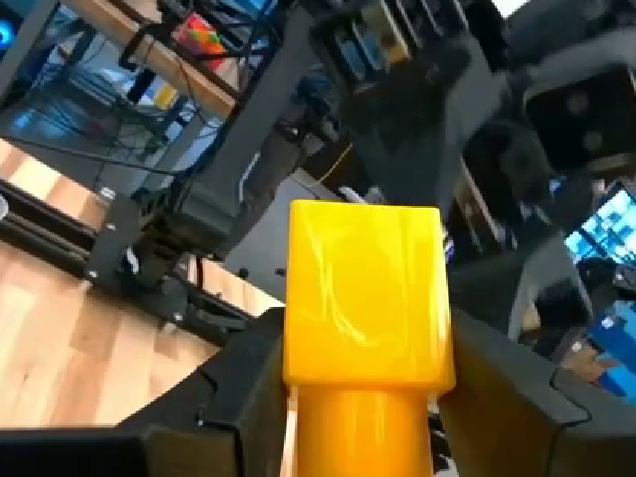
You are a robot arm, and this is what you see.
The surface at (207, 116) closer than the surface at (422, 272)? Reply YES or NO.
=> NO
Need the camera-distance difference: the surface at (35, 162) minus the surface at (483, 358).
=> Close to 0.581 m.
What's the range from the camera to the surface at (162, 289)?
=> Its depth is about 0.590 m.
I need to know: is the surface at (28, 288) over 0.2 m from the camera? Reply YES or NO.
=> YES
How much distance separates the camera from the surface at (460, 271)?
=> That's 0.211 m.
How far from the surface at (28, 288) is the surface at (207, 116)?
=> It's about 1.308 m.
